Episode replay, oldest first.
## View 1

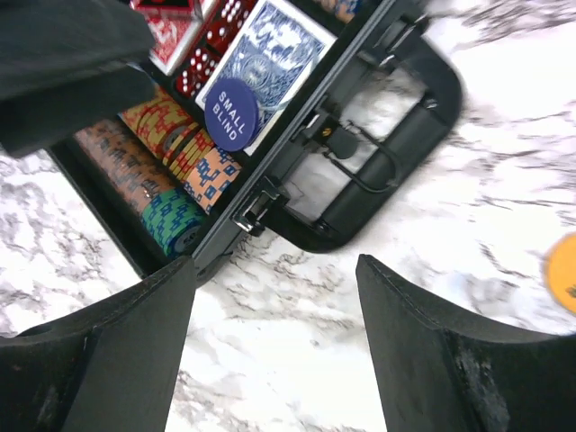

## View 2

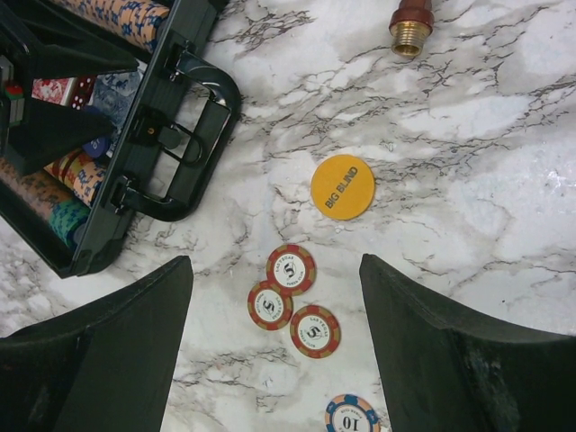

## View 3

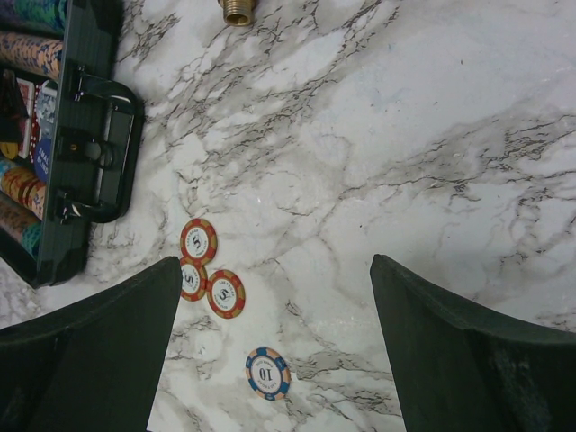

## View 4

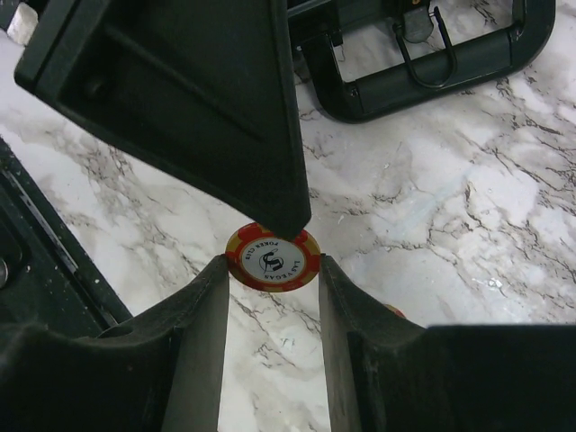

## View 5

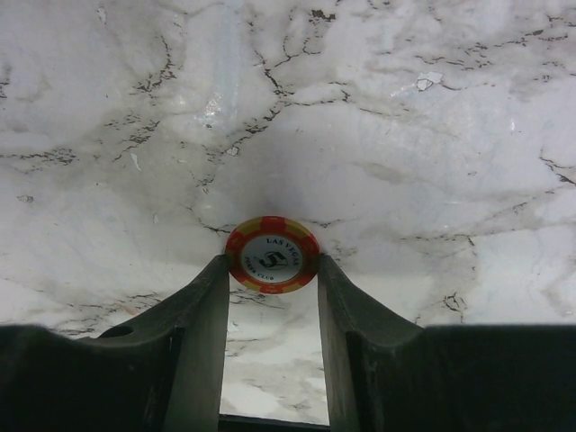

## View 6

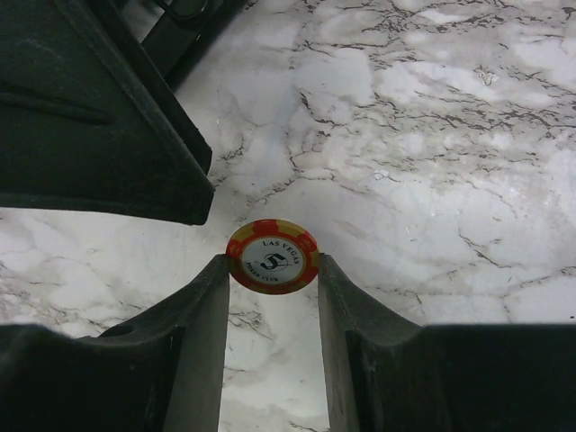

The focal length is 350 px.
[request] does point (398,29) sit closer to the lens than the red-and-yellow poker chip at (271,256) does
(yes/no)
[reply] no
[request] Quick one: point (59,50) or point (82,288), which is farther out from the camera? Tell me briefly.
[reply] For point (82,288) versus point (59,50), the deeper object is point (82,288).
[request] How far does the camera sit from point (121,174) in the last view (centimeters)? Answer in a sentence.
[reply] The depth of point (121,174) in the last view is 9.1 cm.
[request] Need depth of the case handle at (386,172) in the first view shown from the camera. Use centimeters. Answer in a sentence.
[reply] Along the camera's viewing axis, the case handle at (386,172) in the first view shown is 20.7 cm out.
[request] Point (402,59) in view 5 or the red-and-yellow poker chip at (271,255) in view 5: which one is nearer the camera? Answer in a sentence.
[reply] Of the red-and-yellow poker chip at (271,255) in view 5 and point (402,59) in view 5, the one nearer the lens is point (402,59) in view 5.
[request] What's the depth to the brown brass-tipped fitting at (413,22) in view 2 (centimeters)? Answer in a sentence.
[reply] The depth at the brown brass-tipped fitting at (413,22) in view 2 is 21.8 cm.
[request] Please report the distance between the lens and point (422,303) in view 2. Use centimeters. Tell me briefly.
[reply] The depth of point (422,303) in view 2 is 9.1 cm.
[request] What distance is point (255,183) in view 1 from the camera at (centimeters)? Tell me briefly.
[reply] Point (255,183) in view 1 is at a depth of 21.1 cm.
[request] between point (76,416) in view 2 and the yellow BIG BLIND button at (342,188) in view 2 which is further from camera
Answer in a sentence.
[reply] Between the yellow BIG BLIND button at (342,188) in view 2 and point (76,416) in view 2, the one that lies farther from the camera is the yellow BIG BLIND button at (342,188) in view 2.
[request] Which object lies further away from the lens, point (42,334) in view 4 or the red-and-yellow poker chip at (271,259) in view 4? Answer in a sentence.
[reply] In terms of distance to the camera, between point (42,334) in view 4 and the red-and-yellow poker chip at (271,259) in view 4 the larger belongs to the red-and-yellow poker chip at (271,259) in view 4.
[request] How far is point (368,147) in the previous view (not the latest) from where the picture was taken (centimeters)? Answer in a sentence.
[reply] Judging by eye, point (368,147) in the previous view (not the latest) is 12.1 cm from the camera.
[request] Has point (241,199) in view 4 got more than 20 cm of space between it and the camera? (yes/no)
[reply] no
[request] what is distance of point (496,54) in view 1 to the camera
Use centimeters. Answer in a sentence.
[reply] The distance between the lens and point (496,54) in view 1 is 20.1 cm.
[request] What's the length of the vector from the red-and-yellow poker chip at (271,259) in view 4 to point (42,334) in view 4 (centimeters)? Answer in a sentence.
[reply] The direct distance between the red-and-yellow poker chip at (271,259) in view 4 and point (42,334) in view 4 works out to 10.7 cm.
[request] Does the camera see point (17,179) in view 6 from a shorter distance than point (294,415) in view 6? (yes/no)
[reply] yes
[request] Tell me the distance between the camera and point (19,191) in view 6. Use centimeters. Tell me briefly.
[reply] The depth of point (19,191) in view 6 is 8.4 cm.
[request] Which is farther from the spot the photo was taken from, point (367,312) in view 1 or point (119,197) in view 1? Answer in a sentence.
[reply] Looking at point (367,312) in view 1 and point (119,197) in view 1, the one further back is point (119,197) in view 1.
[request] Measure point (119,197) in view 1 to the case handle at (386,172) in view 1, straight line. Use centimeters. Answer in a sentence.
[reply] As the crow flies, point (119,197) in view 1 to the case handle at (386,172) in view 1 is 19.8 cm.
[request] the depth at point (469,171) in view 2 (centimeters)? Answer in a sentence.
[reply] Measured from the camera, point (469,171) in view 2 is 22.6 cm away.
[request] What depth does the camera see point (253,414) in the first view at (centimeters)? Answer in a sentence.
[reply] Seen from the camera, point (253,414) in the first view lies at a depth of 27.2 cm.
